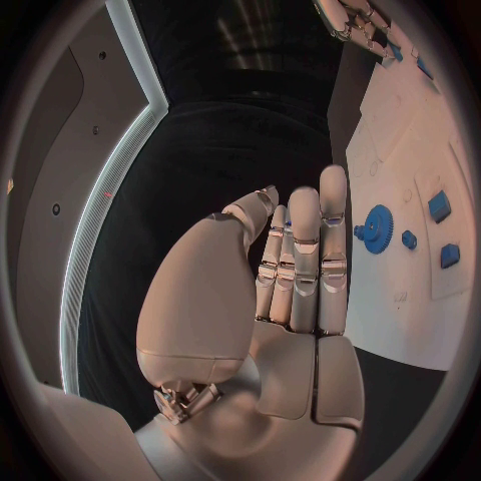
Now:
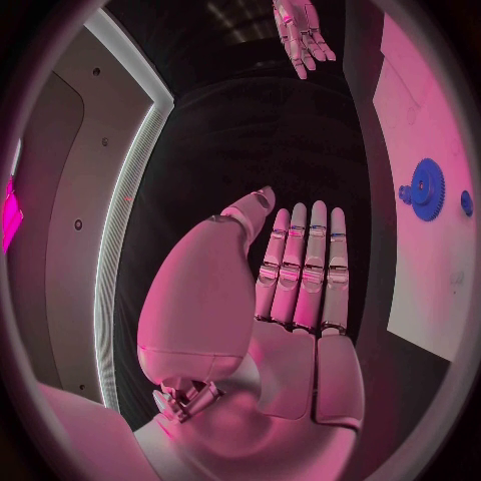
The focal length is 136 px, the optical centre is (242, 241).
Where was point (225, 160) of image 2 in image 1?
[210, 178]
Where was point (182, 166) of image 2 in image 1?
[168, 175]
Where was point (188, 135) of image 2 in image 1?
[178, 145]
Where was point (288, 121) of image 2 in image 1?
[272, 152]
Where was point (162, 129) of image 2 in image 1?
[153, 132]
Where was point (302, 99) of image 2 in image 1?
[288, 134]
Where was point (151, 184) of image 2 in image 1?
[134, 185]
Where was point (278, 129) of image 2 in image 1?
[262, 158]
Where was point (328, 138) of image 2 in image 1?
[306, 174]
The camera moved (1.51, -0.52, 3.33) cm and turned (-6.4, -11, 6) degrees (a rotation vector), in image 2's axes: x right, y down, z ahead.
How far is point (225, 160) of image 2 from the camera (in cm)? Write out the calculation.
In image 1: (210, 178)
Lens distortion: too large to triangulate
Depth ~ 67.3 cm
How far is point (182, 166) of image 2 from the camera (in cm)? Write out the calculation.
In image 1: (168, 175)
Lens distortion: too large to triangulate
Depth ~ 80.4 cm
